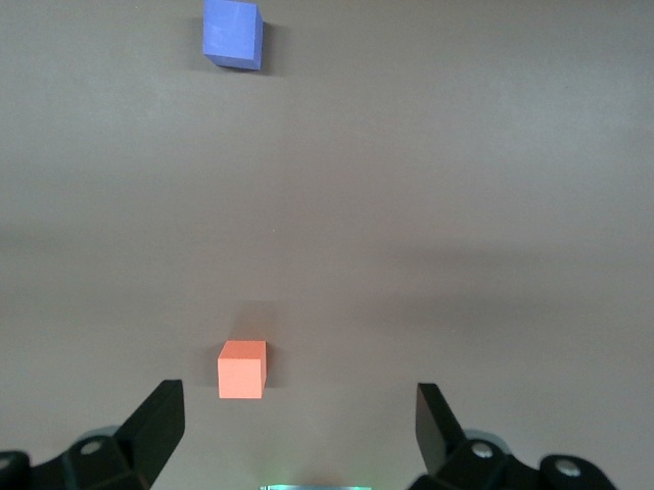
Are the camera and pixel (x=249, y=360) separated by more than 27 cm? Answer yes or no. Yes.
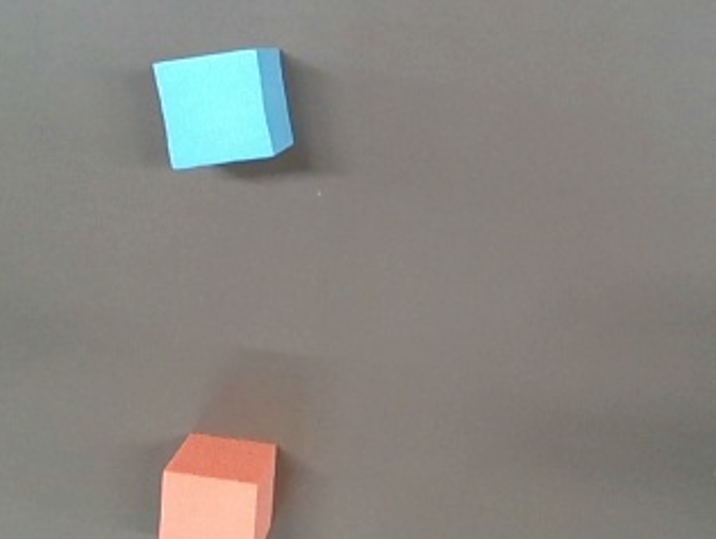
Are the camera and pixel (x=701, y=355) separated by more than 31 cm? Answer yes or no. Yes.
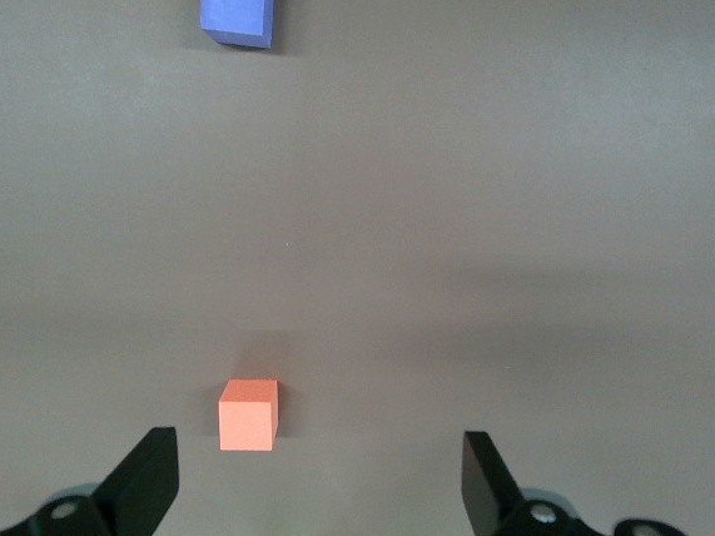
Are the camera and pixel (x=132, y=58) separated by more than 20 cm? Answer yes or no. Yes.
